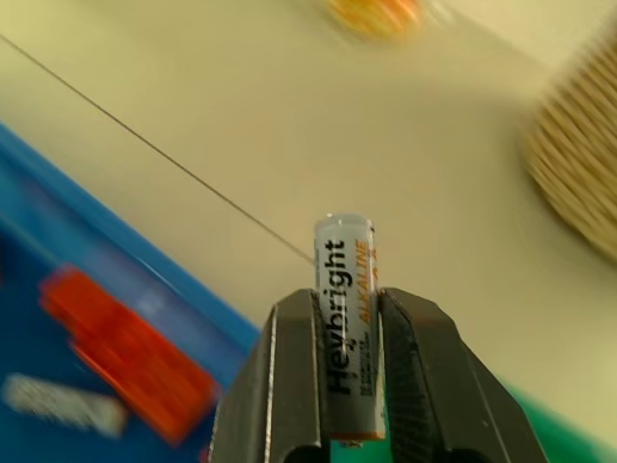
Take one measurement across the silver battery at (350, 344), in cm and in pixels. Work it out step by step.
Actual size ≈ 4.5 cm
Edge pixels: (342, 215), (357, 441)
Apparent size = √((357 - 342)² + (441 - 215)²) = 226 px
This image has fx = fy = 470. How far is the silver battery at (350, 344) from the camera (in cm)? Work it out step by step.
Distance from the camera = focal length × actual size / apparent size = 470 × 4.5 / 226 = 9.4 cm
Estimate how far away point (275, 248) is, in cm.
27.3
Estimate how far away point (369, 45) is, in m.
0.412
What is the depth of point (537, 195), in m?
0.360
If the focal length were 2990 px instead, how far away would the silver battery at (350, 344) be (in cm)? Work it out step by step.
Distance from the camera = focal length × actual size / apparent size = 2990 × 4.5 / 226 = 59.5 cm
